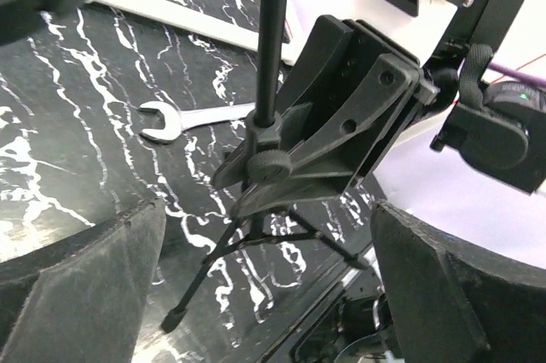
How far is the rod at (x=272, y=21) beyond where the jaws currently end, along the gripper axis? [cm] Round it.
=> 5 cm
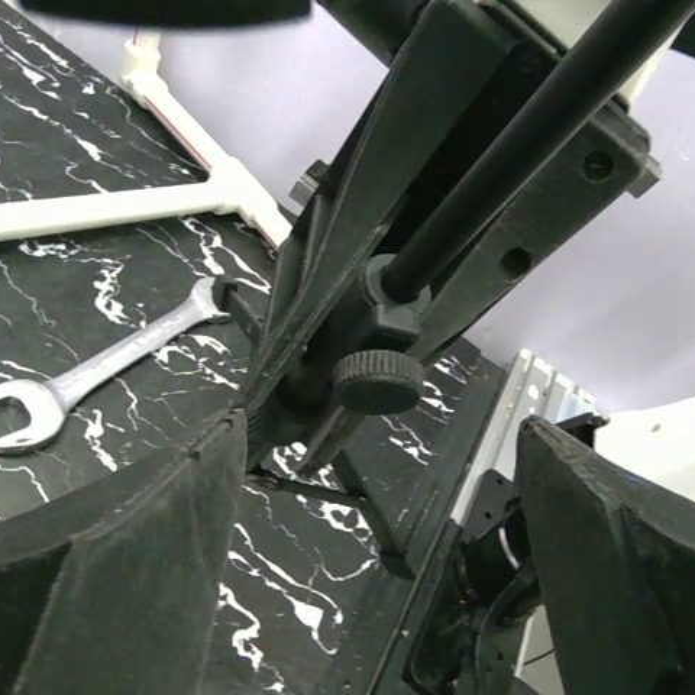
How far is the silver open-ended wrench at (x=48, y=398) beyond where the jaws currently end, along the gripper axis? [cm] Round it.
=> 14 cm
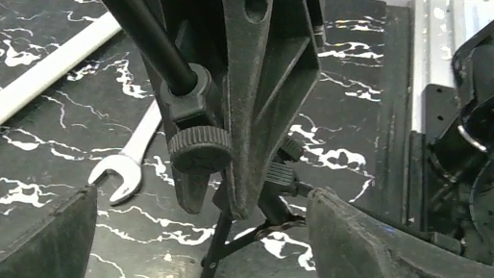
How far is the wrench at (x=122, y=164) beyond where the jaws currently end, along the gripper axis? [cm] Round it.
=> 16 cm
